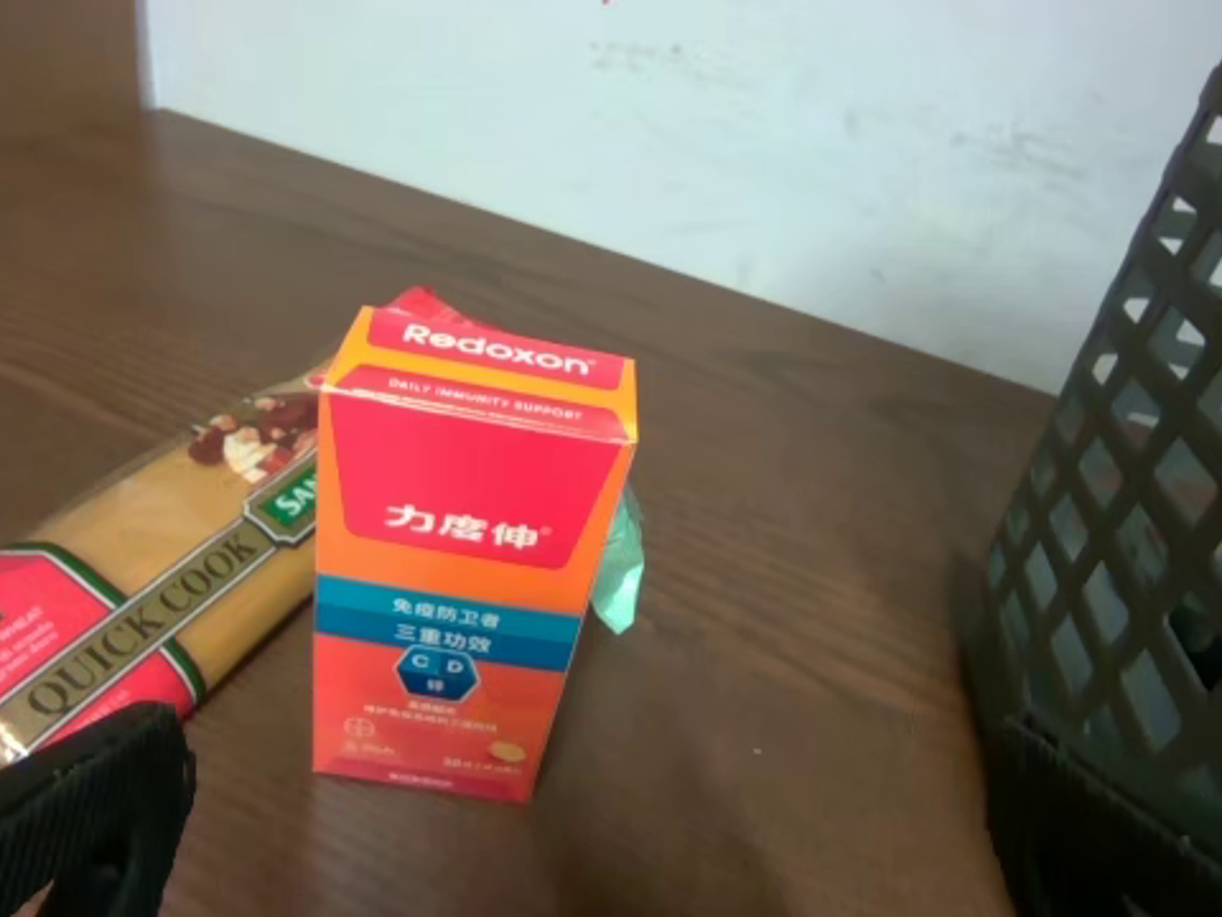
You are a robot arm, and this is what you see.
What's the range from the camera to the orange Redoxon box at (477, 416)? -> The depth is 175 millimeters.
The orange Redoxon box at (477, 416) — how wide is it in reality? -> My estimate is 65 millimeters.
